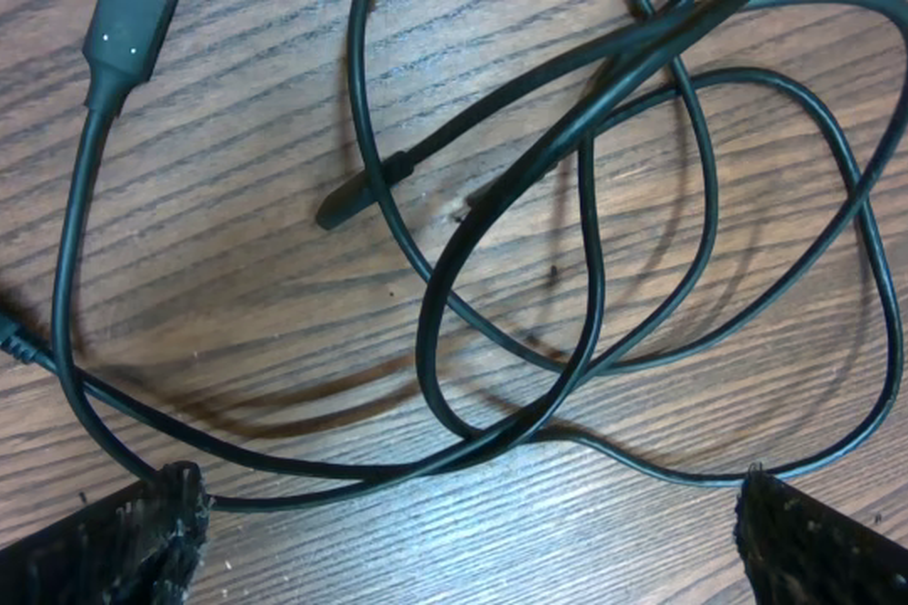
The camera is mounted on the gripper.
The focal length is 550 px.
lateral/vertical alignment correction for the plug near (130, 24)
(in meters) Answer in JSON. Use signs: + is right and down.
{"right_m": -0.086, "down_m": -0.075}

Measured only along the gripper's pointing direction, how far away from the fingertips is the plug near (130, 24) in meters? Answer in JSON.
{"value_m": 0.080}

